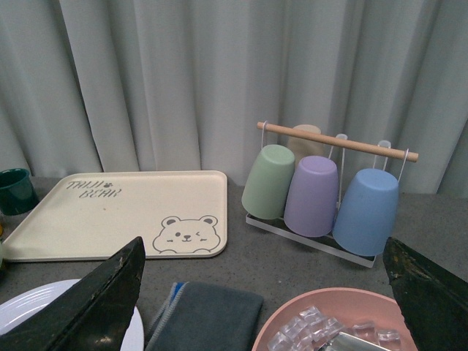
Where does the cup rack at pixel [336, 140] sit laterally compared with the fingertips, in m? Maybe 0.157 metres right.
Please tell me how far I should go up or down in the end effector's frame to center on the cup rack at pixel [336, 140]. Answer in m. It's 0.112 metres down in the gripper's frame.
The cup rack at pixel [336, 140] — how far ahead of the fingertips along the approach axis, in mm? Looks like 366 millimetres.
